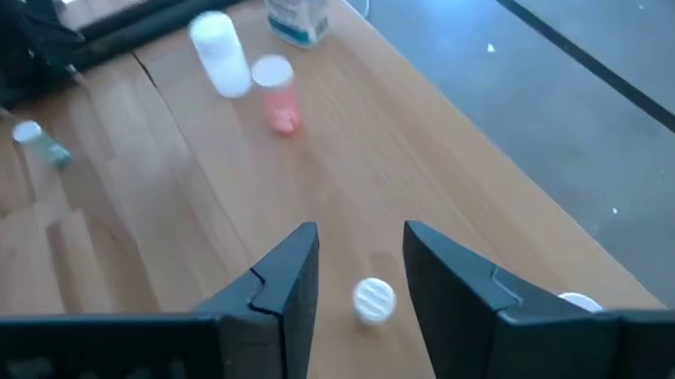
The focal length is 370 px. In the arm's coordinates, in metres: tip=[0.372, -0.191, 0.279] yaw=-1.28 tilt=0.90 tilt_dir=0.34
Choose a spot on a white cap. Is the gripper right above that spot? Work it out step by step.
White cap: at (373, 294)
Spot straight below the gripper: (366, 290)
Offset right in the image ~ 0.003 m
Offset up in the image ~ -0.001 m
Image right, in the arm's axes = (cos(yaw), sin(yaw)) = (cos(-1.28), sin(-1.28)) = (0.287, -0.958)
Image up, in the arm's axes = (-sin(yaw), cos(yaw)) = (0.958, 0.287)
Move = offset right * image right + offset up * image up = 0.003 * (0.287, -0.958) + (-0.001) * (0.958, 0.287) = (0.000, -0.003) m
Goal = tip + move = (0.372, -0.191) + (0.000, -0.003) = (0.372, -0.194) m
Distance to move = sqrt(0.000**2 + (-0.003)**2) = 0.003 m
Lined up (within 0.02 m)? 0.003 < 0.02, so yes
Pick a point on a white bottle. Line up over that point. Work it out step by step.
White bottle: at (214, 38)
Spot straight below the gripper: (366, 290)
Offset right in the image ~ -0.100 m
Offset up in the image ~ 0.180 m
Image right, in the arm's axes = (cos(yaw), sin(yaw)) = (cos(-1.28), sin(-1.28)) = (0.287, -0.958)
Image up, in the arm's axes = (-sin(yaw), cos(yaw)) = (0.958, 0.287)
Move = offset right * image right + offset up * image up = -0.100 * (0.287, -0.958) + 0.180 * (0.958, 0.287) = (0.144, 0.147) m
Goal = tip + move = (0.372, -0.191) + (0.144, 0.147) = (0.516, -0.044) m
Distance to move = sqrt(0.144**2 + 0.147**2) = 0.206 m
Already lined up (within 0.02 m)? 0.206 >= 0.02, so no
